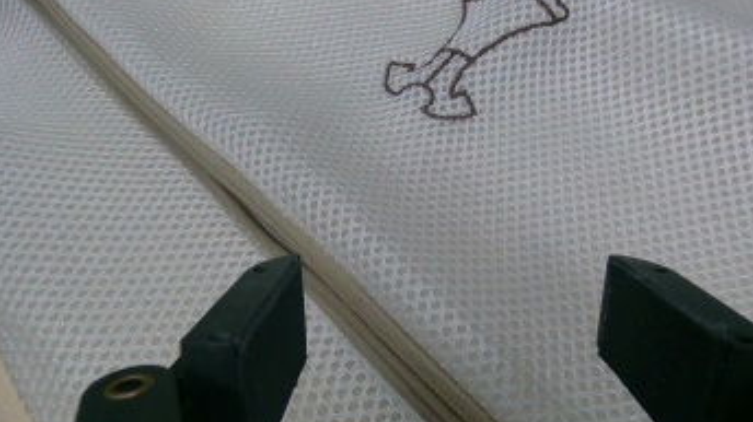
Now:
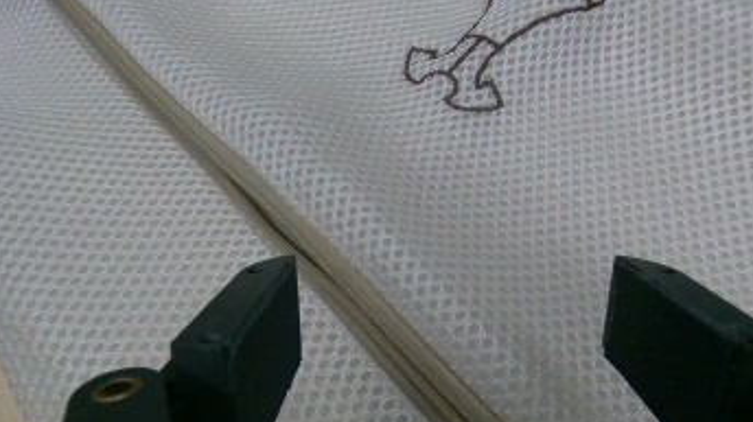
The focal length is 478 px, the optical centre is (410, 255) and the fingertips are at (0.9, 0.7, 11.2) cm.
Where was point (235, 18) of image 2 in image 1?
[224, 37]
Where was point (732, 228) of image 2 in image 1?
[702, 230]
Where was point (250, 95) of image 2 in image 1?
[239, 107]
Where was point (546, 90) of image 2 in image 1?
[516, 99]
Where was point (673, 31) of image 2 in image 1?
[631, 43]
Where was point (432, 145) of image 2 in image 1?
[410, 151]
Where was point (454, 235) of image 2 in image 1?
[431, 232]
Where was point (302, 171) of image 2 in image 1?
[288, 176]
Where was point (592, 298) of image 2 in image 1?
[574, 298]
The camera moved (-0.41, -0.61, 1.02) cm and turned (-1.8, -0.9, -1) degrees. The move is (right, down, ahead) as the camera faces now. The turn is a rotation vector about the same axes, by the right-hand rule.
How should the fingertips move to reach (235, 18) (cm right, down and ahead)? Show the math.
Match in image 1: (224, 37)
Lens distortion: small
Corrected for the turn = (224, 37) rotated by (1.8, 0.9, 1) degrees = (234, 17)
Disparity in x = 234 − 235 = -1 px, too small to triangulate
Depth ≈ 19.7 cm
Right of the camera ≈ -7.3 cm
Down from the camera ≈ -9.9 cm
Offset = (right, down, depth) − fingertips = (-7.3, -9.9, 19.7) − (0.9, 0.7, 11.2) = (-8.2, -10.6, 8.5) cm
Between the fingers? no
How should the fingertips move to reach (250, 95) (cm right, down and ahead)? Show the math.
Match in image 1: (239, 107)
Lens distortion: small
Corrected for the turn = (239, 107) rotated by (1.8, 0.9, 1) degrees = (248, 88)
Disparity in y = 88 − 95 = -7 px, too small to triangulate
Depth ≈ 17.4 cm
Right of the camera = (x − centre x) × depth ÷ focal length = (250 − 410) × 17.4 ÷ 478 = -5.8 cm
Down from the camera = (y − centre y) × depth ÷ focal length = (95 − 255) × 17.4 ÷ 478 = -5.8 cm
Offset = (right, down, depth) − fingertips = (-5.8, -5.8, 17.4) − (0.9, 0.7, 11.2) = (-6.7, -6.5, 6.2) cm
Between the fingers? no
